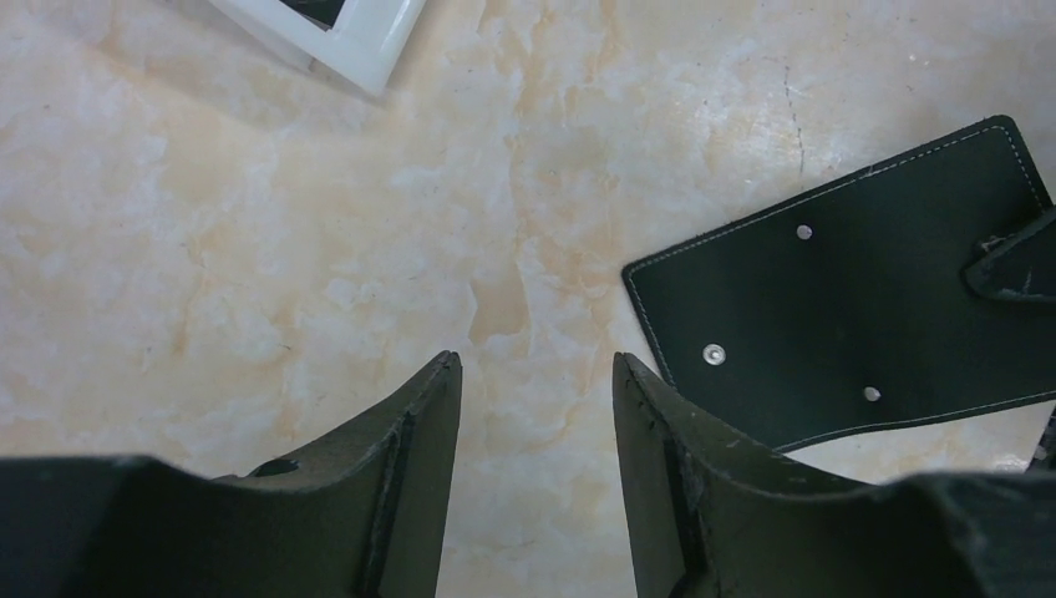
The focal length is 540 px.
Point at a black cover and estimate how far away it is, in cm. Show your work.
Position in the image: (841, 312)
Edge pixels: (816, 190), (911, 425)
Size in the image = √((911 − 816)² + (425 − 190)²) = 253 px
Physical size ≈ 11.1 cm
Depth = focal length × physical size ÷ size in the image = 540 × 11.1 ÷ 253 = 23.7 cm
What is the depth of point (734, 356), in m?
0.243
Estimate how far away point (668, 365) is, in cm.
24.7
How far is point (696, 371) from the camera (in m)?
0.245
